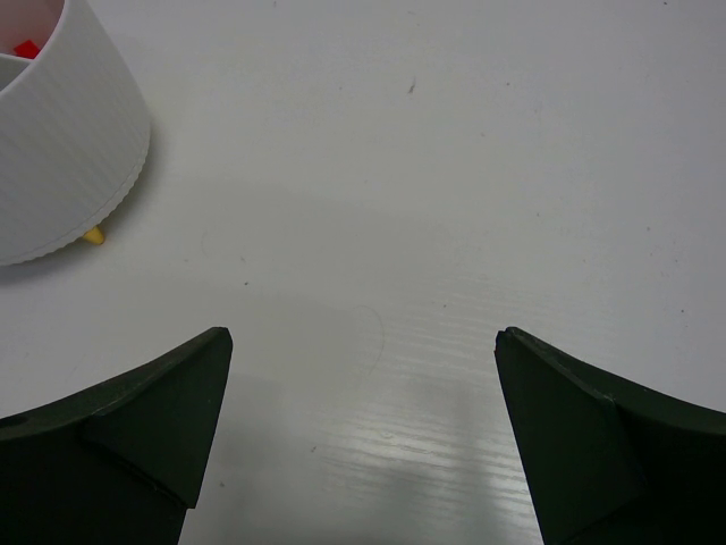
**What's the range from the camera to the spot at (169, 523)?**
~4.1 in

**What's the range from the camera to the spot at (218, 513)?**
~7.2 in

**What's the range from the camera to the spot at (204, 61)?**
~12.1 in

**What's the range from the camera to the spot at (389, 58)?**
~11.7 in

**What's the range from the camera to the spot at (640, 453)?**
~2.9 in

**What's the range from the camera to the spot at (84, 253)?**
~9.5 in

